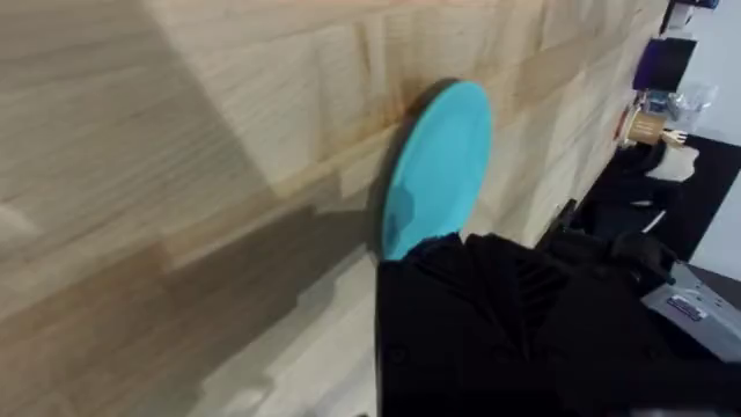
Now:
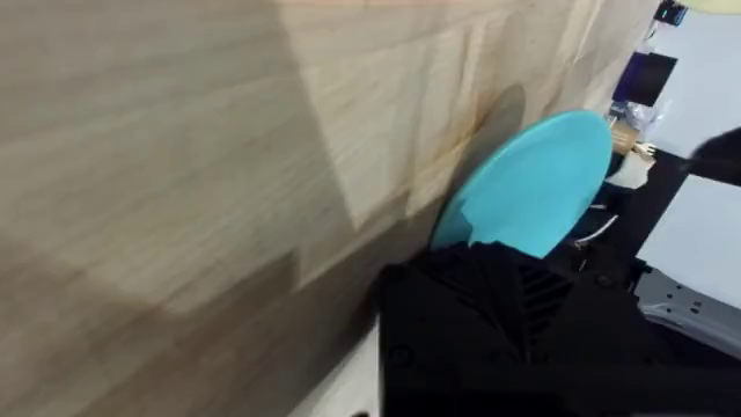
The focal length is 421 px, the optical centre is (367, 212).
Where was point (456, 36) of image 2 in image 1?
[348, 31]
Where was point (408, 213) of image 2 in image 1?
[343, 186]
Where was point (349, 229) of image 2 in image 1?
[269, 194]
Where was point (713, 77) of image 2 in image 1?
out of view
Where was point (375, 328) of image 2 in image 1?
[337, 296]
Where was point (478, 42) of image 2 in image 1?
[380, 35]
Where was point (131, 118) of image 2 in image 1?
[34, 92]
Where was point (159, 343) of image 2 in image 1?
[90, 261]
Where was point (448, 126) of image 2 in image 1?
[368, 109]
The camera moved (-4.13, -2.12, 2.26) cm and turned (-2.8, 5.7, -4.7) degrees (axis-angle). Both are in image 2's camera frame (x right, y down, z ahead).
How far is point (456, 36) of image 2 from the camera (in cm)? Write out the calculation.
Match in image 1: (348, 31)
Lens distortion: small
Without the rotation = (348, 31) rotated by (2.8, -5.7, 4.7) degrees = (321, 2)
Parallax in x = 321 - 456 = -135 px
Pixels from centre = 321 - 367 = -46 px
Depth = (focal length · move right - pixels from centre · move ahead) / parallax = (421 · (-4.13) - (-46) · 2.26) / (-135) = (-1738.73 - (-103.96)) / (-135) = -1634.77 / (-135) = 12.1 cm
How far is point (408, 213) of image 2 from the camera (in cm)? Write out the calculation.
Match in image 1: (343, 186)
Lens distortion: small
Without the rotation = (343, 186) rotated by (2.8, -5.7, 4.7) degrees = (304, 161)
Parallax in x = 304 - 408 = -104 px
Pixels from centre = 304 - 367 = -63 px
Depth = (focal length · move right - pixels from centre · move ahead) / parallax = (421 · (-4.13) - (-63) · 2.26) / (-104) = (-1738.73 - (-142.38)) / (-104) = -1596.35 / (-104) = 15.3 cm
